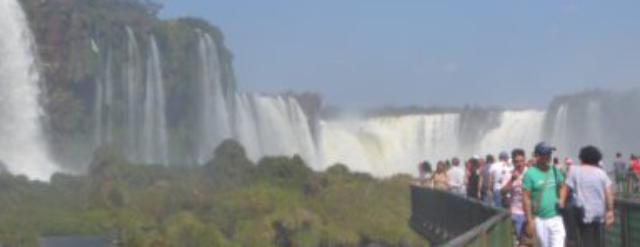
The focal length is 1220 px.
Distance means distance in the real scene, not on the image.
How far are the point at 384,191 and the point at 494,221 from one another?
37.6m

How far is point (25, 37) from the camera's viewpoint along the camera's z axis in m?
60.0

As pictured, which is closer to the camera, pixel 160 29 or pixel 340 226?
pixel 340 226

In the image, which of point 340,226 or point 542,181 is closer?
point 542,181

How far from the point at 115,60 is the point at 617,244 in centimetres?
5759

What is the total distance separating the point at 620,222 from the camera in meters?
16.8

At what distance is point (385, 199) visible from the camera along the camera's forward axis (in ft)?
155

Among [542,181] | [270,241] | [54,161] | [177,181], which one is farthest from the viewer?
[54,161]

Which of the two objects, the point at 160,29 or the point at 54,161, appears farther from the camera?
the point at 160,29

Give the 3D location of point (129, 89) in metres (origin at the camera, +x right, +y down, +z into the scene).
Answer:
(-11.19, -2.02, 73.19)

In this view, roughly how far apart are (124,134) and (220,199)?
28.9m

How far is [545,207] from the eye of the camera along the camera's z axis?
1195 centimetres

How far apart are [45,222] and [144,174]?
1136 centimetres

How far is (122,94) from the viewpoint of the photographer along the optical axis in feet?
239

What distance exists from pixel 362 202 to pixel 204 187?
7.48 m

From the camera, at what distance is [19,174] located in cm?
5349

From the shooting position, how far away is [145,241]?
31082 millimetres

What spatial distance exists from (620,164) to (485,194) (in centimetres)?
1120

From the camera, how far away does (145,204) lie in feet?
151

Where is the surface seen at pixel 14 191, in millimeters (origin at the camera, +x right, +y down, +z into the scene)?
(-11415, 2523, 46983)

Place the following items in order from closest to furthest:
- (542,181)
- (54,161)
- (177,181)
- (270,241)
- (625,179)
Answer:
(542,181) < (625,179) < (270,241) < (177,181) < (54,161)

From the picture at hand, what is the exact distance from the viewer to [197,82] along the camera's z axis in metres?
80.0

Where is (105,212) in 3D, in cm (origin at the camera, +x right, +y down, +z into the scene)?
(-768, 321, 4489)
